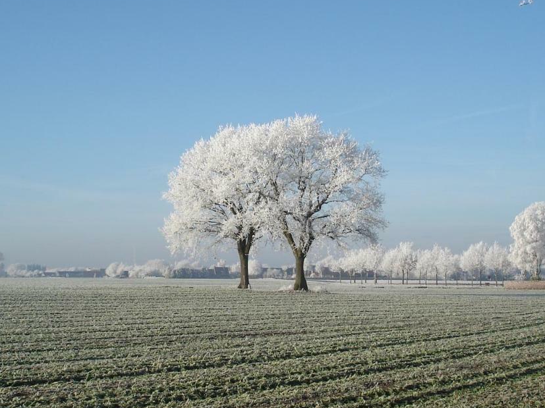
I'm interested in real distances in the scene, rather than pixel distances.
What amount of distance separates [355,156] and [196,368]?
31783mm

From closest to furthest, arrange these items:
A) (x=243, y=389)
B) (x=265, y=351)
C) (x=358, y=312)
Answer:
(x=243, y=389)
(x=265, y=351)
(x=358, y=312)

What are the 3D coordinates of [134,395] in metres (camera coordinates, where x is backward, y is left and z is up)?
(-7.36, 1.97, -2.74)

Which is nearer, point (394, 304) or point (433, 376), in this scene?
point (433, 376)

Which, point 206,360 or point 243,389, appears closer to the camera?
point 243,389

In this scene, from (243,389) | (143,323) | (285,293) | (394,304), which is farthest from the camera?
(285,293)

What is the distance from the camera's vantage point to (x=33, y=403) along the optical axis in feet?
22.6

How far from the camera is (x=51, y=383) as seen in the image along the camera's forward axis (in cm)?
809

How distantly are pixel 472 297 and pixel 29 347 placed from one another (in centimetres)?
3465

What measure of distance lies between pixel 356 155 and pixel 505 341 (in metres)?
27.0

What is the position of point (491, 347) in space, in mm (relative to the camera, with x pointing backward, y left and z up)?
(-12817, -5307, -3475)

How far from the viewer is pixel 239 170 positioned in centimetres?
3984

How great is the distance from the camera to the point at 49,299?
28.2m

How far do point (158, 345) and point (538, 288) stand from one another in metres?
64.9

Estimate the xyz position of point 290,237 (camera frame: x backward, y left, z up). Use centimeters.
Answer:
(-3991, -137, -257)

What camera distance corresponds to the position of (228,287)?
1851 inches

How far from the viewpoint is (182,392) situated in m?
7.55

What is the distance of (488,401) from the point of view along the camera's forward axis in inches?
292

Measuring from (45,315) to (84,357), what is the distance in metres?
10.0

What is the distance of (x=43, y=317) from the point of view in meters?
18.5

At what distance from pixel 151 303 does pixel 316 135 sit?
19720 mm

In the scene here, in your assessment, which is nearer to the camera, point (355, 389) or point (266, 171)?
point (355, 389)

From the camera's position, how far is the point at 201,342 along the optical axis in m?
12.8
